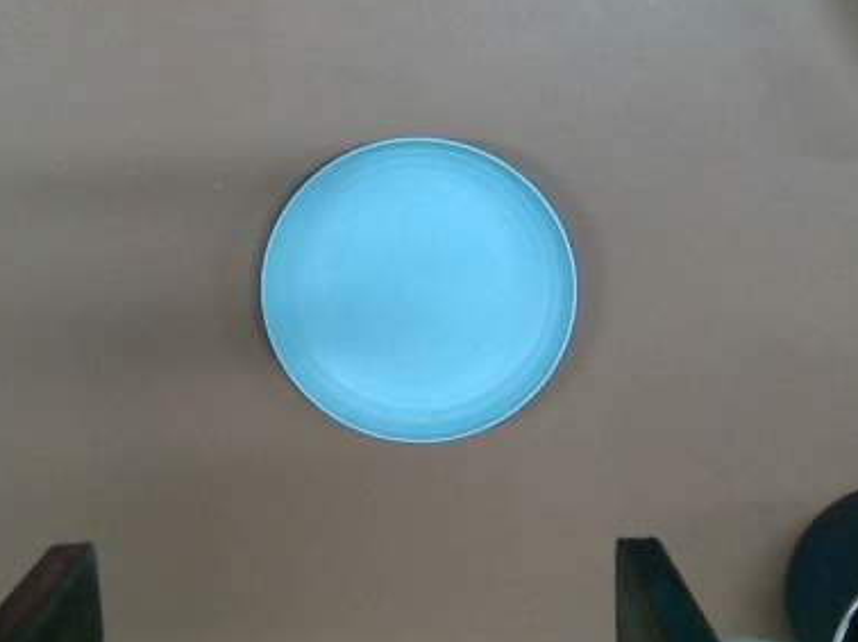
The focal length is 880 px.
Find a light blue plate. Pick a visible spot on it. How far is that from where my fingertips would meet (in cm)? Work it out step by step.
Where the fingertips would meet: at (360, 552), depth: about 16.4 cm
Light blue plate: at (421, 262), depth: about 56.8 cm
Ahead = object depth - fingertip depth = 56.8 - 16.4 = 40.4 cm
Right of the fingertips: about 1.2 cm
Down from the fingertips: about -4.1 cm
Distance = sqrt(ahead^2 + right^2 + down^2) = sqrt(40.4^2 + 1.2^2 + (-4.1)^2) = 40.6 cm
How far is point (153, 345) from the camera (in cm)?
58.6
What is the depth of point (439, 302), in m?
0.572
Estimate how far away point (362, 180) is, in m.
0.556
